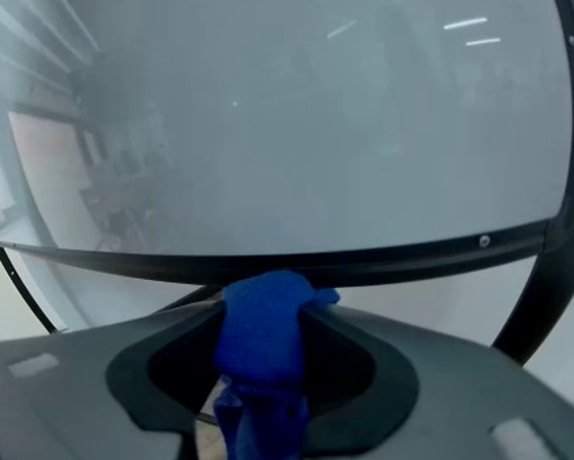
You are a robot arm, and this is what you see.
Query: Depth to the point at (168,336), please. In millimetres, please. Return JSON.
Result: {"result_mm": 62}
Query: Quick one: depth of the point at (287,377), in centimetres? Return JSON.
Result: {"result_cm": 8.1}
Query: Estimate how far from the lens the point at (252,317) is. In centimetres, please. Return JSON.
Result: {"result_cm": 8.8}
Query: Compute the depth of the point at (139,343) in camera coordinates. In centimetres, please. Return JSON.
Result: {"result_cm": 5.4}
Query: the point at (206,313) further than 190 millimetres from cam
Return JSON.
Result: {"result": false}
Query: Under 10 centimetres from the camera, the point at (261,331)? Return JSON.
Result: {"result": true}
